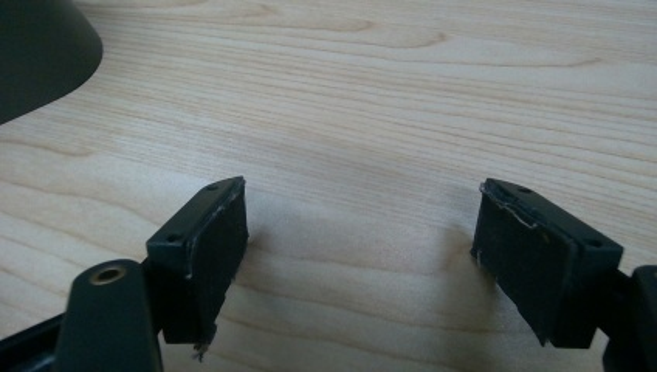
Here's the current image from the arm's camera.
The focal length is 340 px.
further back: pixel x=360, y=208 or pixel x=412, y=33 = pixel x=412, y=33
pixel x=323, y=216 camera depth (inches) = 4.3
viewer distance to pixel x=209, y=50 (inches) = 5.8
